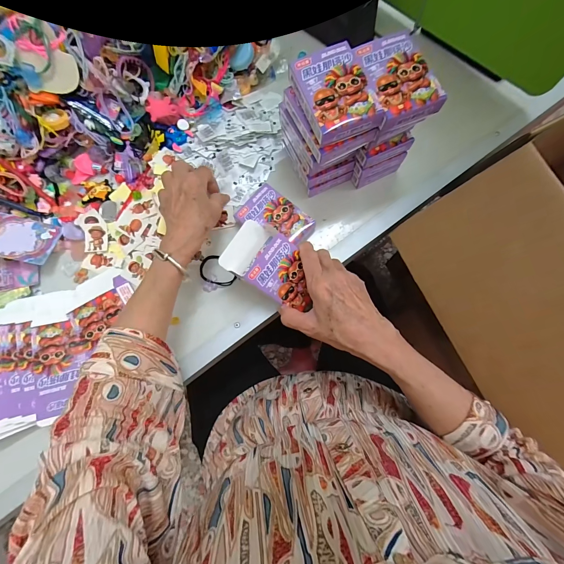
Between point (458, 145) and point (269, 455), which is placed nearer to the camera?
point (269, 455)

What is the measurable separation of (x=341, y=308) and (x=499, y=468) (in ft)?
0.707

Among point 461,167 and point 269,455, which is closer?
point 269,455

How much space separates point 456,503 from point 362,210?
0.332 meters

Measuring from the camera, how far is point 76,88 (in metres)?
0.389

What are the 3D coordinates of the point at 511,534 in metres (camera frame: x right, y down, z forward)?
(0.143, 0.157, 0.180)

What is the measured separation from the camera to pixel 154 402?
28.4cm

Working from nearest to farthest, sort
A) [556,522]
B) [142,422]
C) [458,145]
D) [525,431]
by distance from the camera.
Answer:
1. [556,522]
2. [142,422]
3. [525,431]
4. [458,145]

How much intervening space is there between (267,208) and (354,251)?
0.434 ft

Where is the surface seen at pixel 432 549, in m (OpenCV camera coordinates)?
(0.089, 0.159, 0.172)

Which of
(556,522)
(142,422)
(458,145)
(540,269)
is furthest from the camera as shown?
(458,145)

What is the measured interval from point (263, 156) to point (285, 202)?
0.296 feet

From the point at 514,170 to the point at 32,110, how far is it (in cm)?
60.5

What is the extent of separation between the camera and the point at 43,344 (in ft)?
1.192

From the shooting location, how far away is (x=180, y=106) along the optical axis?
0.426m

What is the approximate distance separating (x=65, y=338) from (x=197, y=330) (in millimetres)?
166

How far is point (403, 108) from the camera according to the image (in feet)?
0.939

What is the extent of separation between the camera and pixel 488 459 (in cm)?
28.9

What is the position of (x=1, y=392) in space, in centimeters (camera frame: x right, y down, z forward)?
(-33.4, 13.2, 34.4)

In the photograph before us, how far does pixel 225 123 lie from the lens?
0.427 meters

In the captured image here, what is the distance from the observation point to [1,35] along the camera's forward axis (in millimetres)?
350

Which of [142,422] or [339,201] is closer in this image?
[142,422]

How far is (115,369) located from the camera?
260 millimetres
